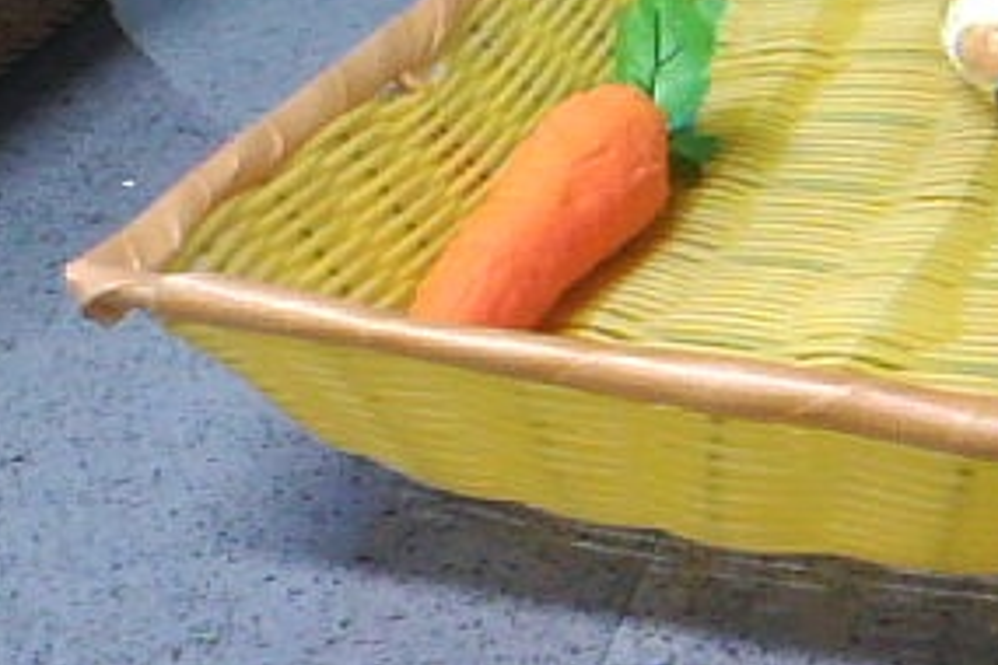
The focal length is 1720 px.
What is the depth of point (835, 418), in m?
0.296
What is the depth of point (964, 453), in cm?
29.2
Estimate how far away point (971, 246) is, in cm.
46.7
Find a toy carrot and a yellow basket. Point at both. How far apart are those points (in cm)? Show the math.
Toy carrot: at (579, 187), depth ≈ 44.3 cm
Yellow basket: at (884, 344), depth ≈ 42.8 cm
Difference in the image plane ≈ 8.6 cm
Depth difference = 44.3 − 42.8 = 1.5 cm
Distance = √(difference in the image plane² + depth difference²) = √(8.6² + 1.5²) = 8.7 cm
